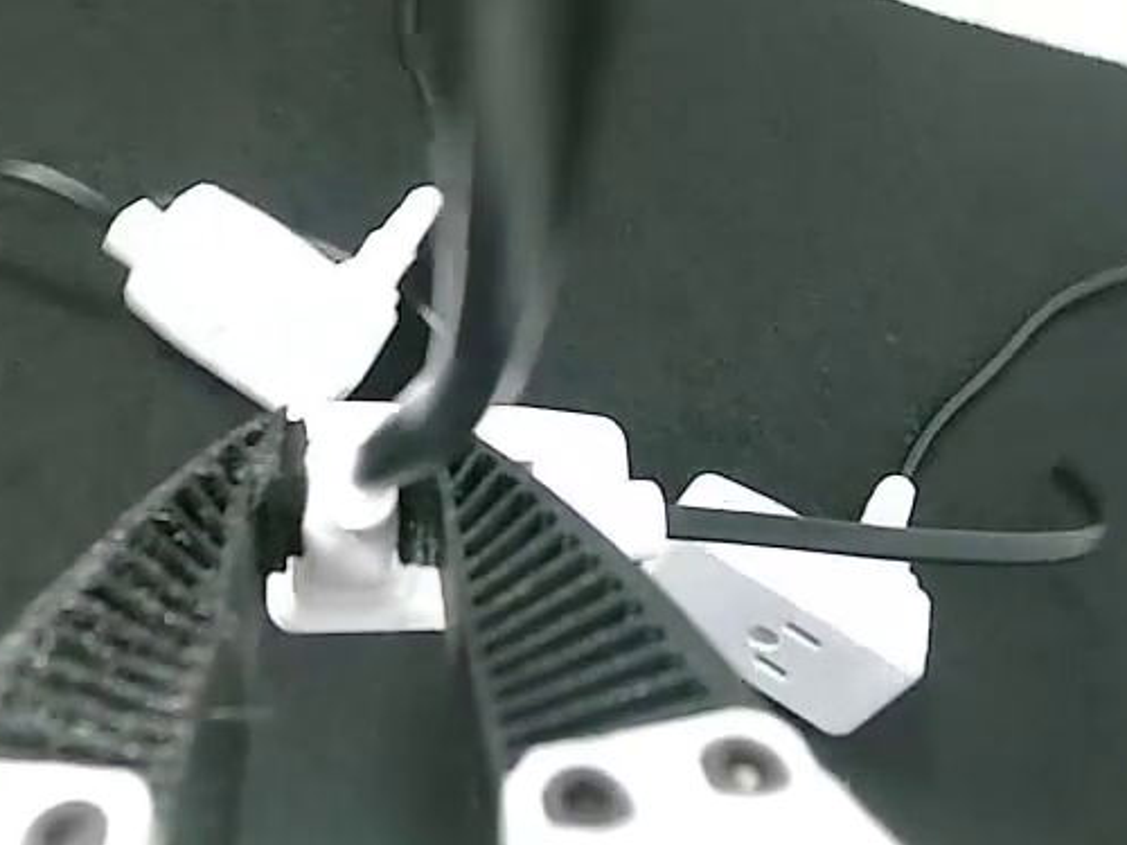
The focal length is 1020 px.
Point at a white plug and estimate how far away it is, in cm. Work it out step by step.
Location: (291, 323)
Opposite edges: (124, 295), (397, 297)
Apparent span = sqrt((397 - 124)**2 + (297 - 295)**2) = 273 px
Physical span ~ 5.5 cm
Depth = focal length * physical span / apparent span = 1020 * 5.5 / 273 = 20.5 cm
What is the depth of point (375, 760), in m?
0.184
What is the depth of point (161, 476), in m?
0.203
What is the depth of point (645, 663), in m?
0.088
